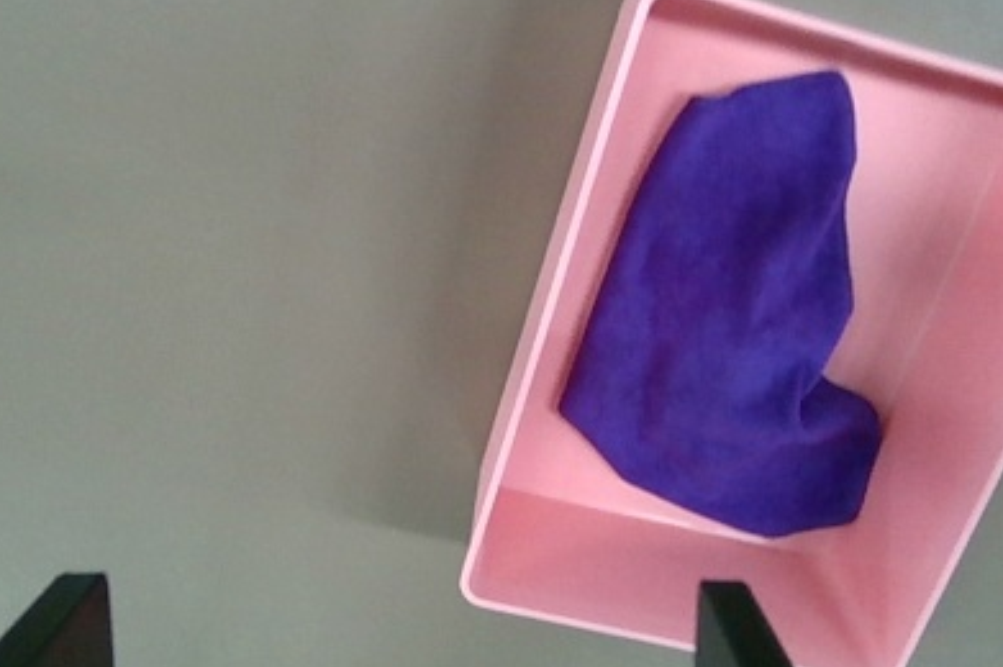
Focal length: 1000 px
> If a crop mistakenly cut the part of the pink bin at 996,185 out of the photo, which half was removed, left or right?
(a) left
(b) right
b
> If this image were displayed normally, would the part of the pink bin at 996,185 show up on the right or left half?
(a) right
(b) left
a
